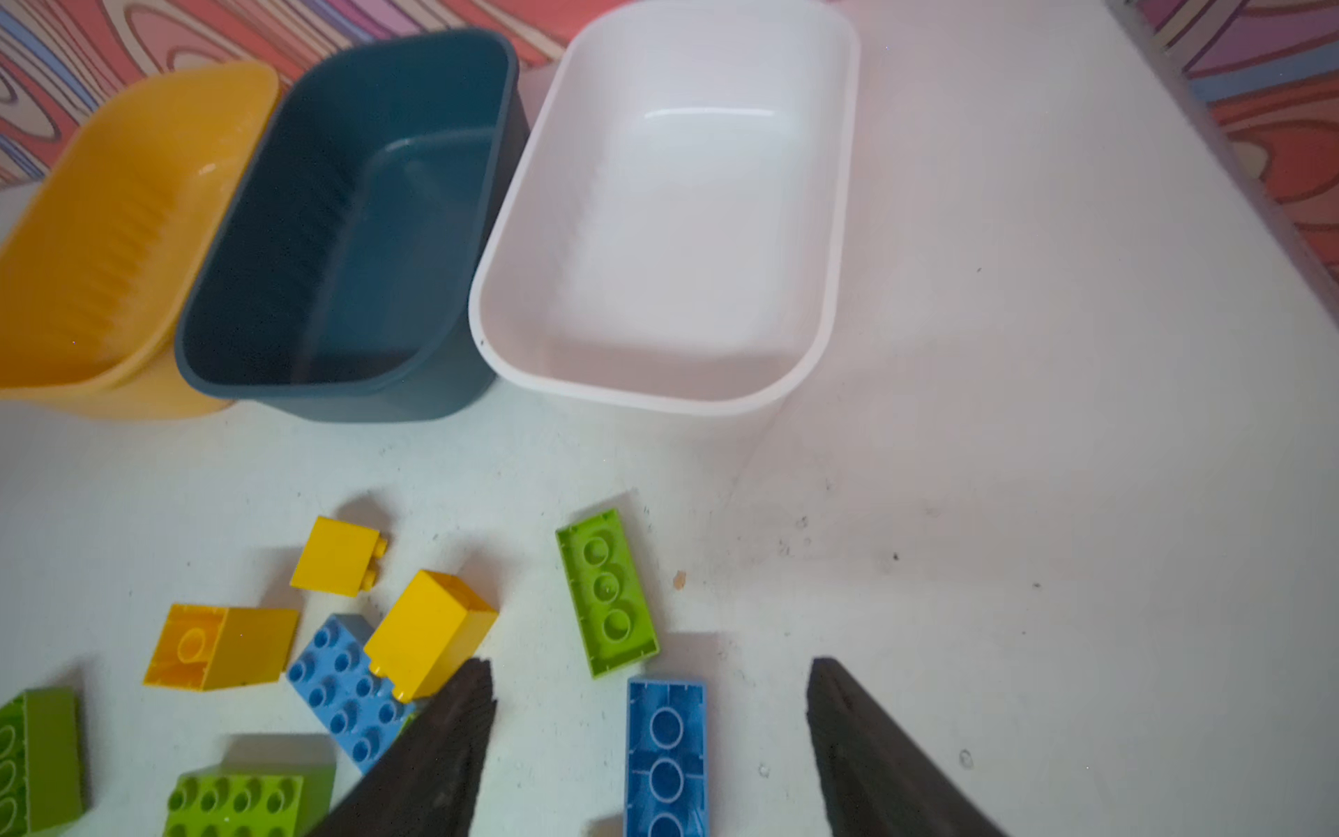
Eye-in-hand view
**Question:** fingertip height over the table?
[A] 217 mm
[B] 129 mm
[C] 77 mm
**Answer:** B

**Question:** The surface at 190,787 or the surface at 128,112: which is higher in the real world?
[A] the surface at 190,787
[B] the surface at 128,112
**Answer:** B

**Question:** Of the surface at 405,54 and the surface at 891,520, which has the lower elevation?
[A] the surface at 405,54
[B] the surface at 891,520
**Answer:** B

